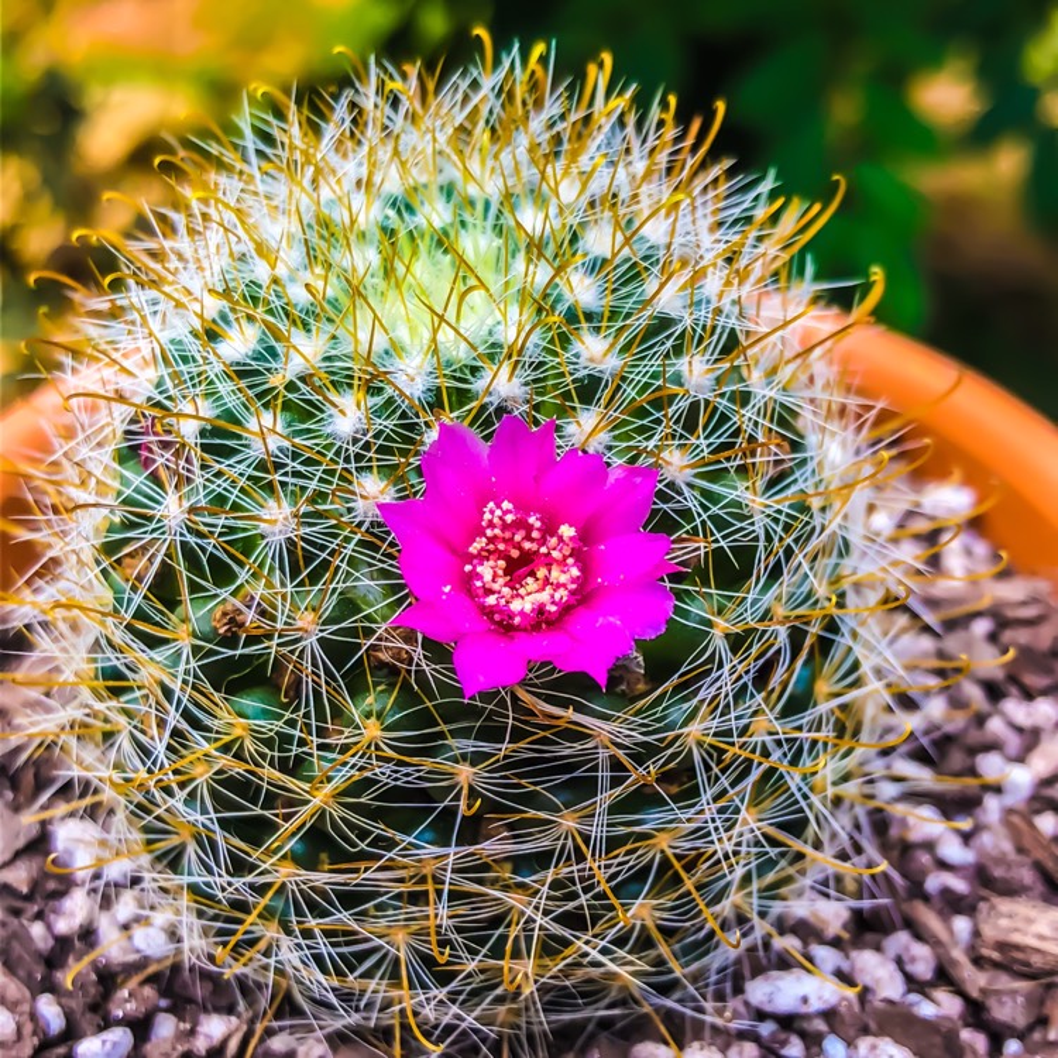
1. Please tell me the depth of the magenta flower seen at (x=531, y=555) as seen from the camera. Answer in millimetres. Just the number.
119
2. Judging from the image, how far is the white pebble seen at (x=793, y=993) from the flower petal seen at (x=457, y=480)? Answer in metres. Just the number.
0.051
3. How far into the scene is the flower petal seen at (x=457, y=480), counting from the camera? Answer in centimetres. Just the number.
11.7
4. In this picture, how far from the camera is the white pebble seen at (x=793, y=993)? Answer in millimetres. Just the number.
136
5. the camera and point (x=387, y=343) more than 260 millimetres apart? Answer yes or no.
No
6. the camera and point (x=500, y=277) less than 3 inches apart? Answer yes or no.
No
